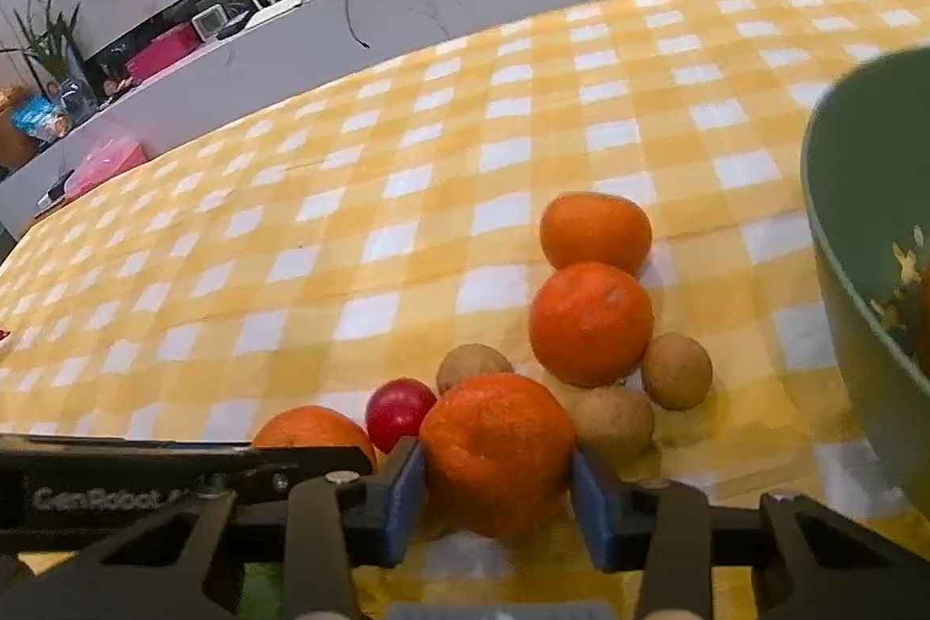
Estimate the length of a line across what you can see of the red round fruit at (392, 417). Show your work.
Actual size ≈ 2.7 cm
Endpoints: (377, 446), (414, 380)
Size in pixels = √((414 - 377)² + (446 - 380)²) = 76 px
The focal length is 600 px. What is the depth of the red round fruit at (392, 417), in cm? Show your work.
Distance = focal length · actual size / size in pixels = 600 · 2.7 / 76 = 21.3 cm
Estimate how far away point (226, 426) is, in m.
0.255
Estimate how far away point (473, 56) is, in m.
0.474
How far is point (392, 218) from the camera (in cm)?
33.2
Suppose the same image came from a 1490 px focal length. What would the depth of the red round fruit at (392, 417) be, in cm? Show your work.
Distance = focal length · actual size / size in pixels = 1490 · 2.7 / 76 = 52.9 cm
